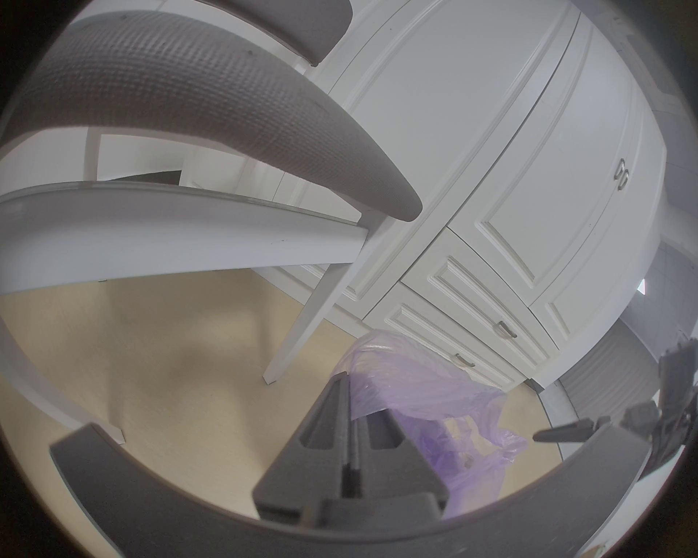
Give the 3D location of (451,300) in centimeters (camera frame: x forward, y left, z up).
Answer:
(48.4, -28.6, -5.7)

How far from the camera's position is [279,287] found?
59.5cm

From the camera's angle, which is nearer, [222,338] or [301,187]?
[222,338]

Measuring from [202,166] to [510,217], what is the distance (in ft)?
2.929

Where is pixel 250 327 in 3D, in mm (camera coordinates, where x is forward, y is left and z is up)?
(439, 250, -122)

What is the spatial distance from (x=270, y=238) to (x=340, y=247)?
72 millimetres

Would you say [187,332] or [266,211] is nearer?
[266,211]

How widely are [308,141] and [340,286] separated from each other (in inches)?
6.96

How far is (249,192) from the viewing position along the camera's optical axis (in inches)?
18.16

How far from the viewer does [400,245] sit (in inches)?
17.75

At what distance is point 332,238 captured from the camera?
0.495 ft

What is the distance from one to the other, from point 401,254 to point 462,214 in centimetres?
17.7

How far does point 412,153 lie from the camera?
0.352 meters

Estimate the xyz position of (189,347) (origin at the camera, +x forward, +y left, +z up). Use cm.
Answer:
(31.1, 33.6, -14.4)

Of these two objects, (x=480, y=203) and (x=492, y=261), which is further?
(x=492, y=261)

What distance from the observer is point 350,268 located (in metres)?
0.206

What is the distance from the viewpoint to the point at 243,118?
0.119ft

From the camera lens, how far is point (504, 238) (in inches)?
15.11

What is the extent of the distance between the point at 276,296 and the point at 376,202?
1.748ft

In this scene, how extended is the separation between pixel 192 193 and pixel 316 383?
47.1cm

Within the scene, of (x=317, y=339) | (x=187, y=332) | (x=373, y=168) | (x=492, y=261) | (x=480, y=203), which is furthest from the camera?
(x=317, y=339)

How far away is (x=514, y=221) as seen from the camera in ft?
1.180

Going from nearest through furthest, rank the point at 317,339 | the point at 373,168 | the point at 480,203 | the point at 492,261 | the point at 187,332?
the point at 373,168 → the point at 187,332 → the point at 480,203 → the point at 492,261 → the point at 317,339
